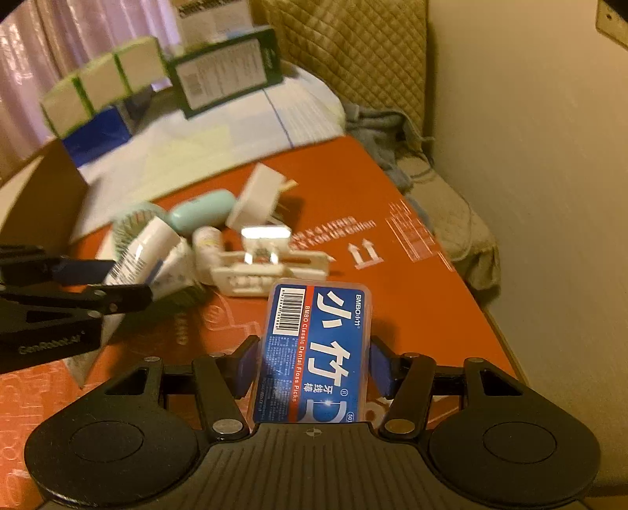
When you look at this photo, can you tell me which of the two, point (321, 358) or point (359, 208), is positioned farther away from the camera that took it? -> Point (359, 208) is further away.
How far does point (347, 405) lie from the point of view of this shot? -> Depth: 10.5 centimeters.
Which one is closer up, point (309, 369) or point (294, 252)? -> Pretty sure it's point (309, 369).
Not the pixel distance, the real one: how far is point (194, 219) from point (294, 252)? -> Just about 10.7 centimeters.
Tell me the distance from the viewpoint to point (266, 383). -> About 11.1 centimeters.
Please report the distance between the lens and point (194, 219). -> Approximately 24.2 centimeters.
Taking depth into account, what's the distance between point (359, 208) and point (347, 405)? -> Straight line: 19.1 centimeters.
